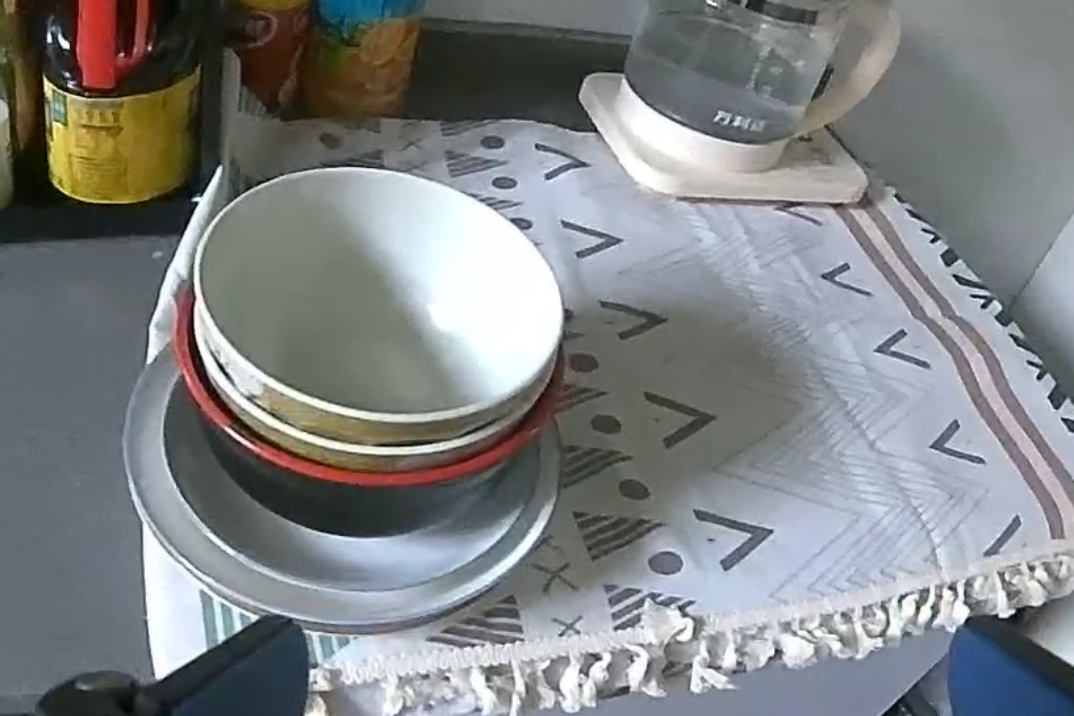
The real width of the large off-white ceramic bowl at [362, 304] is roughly 151 mm.
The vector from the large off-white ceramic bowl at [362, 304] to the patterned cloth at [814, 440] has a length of 286 mm.
